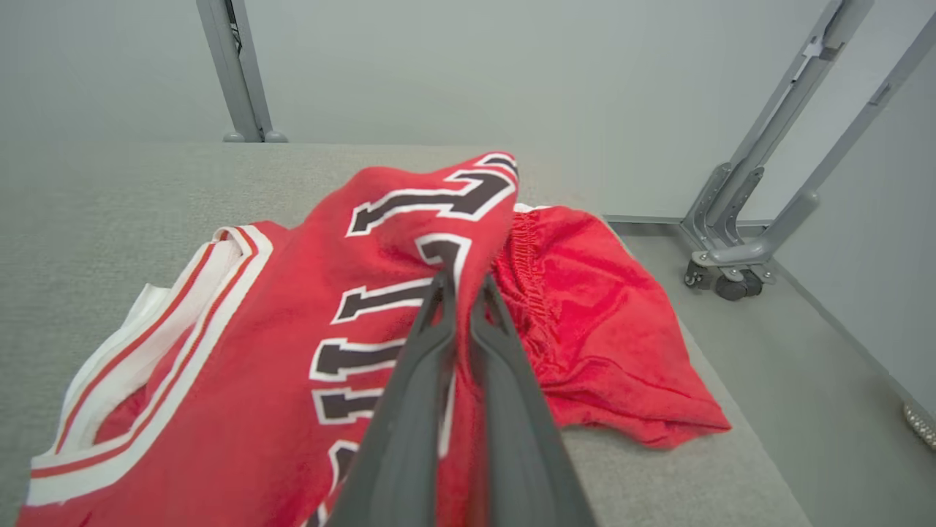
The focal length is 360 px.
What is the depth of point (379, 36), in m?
0.562
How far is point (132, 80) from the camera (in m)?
0.541
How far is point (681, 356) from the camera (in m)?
0.209
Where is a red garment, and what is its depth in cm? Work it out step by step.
Pixel: (593, 317)
Endpoints: (537, 209), (654, 447)
Size in the image = √((654 − 537)² + (447 − 209)²) = 265 px
Actual size ≈ 15.4 cm
Depth = focal length × actual size / size in the image = 360 × 15.4 / 265 = 20.9 cm
